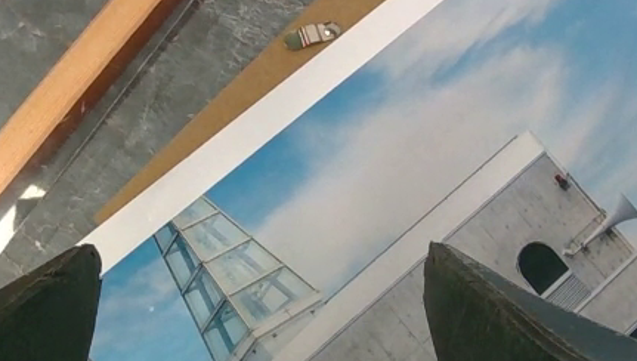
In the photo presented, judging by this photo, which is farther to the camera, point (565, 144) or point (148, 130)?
point (565, 144)

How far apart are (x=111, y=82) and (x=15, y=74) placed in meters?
0.038

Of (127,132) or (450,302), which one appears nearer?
(450,302)

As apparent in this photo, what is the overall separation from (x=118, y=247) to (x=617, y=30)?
0.219m

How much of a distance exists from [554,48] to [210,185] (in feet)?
0.494

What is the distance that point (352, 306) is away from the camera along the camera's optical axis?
0.241 metres

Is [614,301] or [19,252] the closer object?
[19,252]

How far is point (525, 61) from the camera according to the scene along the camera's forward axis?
0.266m

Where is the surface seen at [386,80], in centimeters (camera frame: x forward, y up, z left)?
(25.6, 3.9, -2.6)

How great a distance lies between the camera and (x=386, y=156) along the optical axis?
252 mm

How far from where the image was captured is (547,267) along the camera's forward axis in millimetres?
254

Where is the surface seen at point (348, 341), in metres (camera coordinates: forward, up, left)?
(0.239, -0.060, -0.010)

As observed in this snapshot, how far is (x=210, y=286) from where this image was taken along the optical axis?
23.5 cm

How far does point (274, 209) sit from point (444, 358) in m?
0.118

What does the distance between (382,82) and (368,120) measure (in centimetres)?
1.7

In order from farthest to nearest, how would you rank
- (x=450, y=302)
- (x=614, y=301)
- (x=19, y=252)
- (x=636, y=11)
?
(x=636, y=11) > (x=614, y=301) > (x=19, y=252) > (x=450, y=302)

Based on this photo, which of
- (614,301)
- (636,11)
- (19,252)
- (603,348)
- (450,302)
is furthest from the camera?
(636,11)

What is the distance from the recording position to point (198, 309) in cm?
23.3

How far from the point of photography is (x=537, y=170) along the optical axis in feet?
0.852

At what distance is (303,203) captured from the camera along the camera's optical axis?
24.4 centimetres

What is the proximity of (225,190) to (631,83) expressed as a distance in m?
0.171

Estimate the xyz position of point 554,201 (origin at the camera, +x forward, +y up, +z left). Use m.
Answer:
(0.259, -0.008, -0.092)

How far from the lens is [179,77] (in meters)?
0.248
